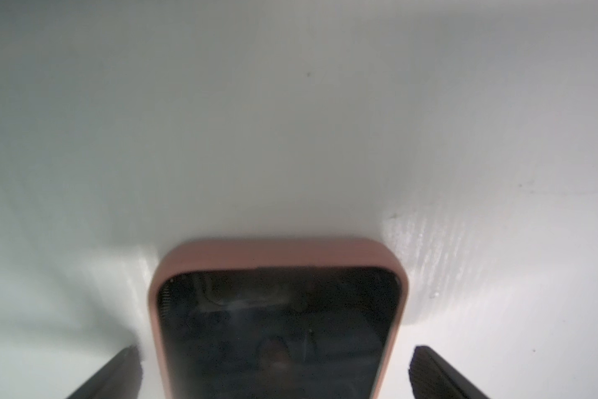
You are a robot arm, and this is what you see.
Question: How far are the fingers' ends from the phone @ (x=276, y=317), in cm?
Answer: about 2.2 cm

